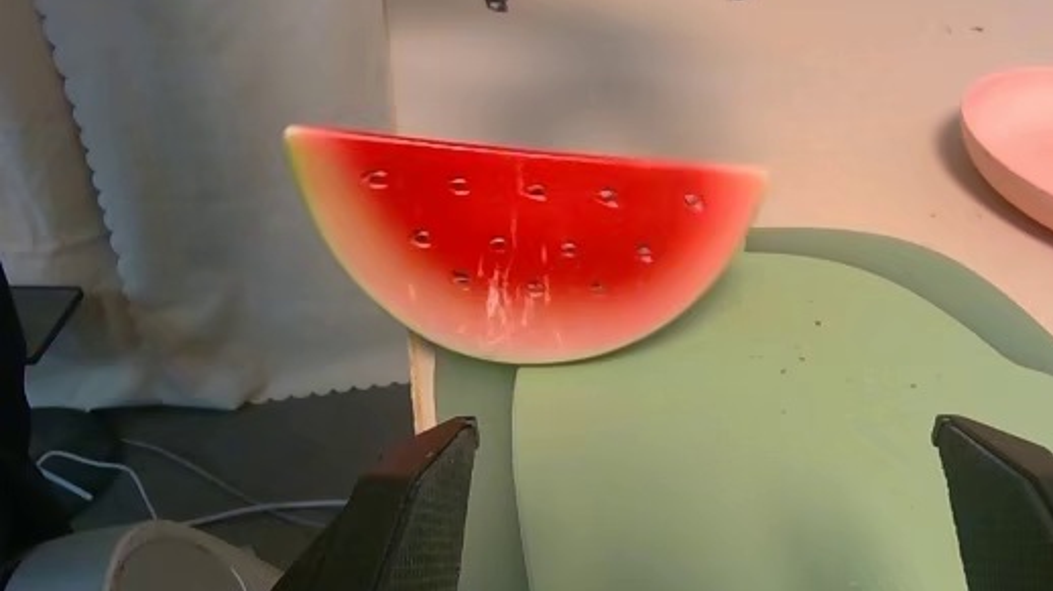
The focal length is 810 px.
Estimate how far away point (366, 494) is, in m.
0.10
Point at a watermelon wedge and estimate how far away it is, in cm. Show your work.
Position in the image: (517, 256)
Edge pixels: (324, 236), (719, 274)
Apparent size = sqrt((719 - 324)^2 + (274 - 236)^2) = 397 px
Real size ≈ 12.2 cm
Distance from the camera = focal length * real size / apparent size = 810 * 12.2 / 397 = 24.9 cm
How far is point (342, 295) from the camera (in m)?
1.22
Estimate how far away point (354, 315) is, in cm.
124.9
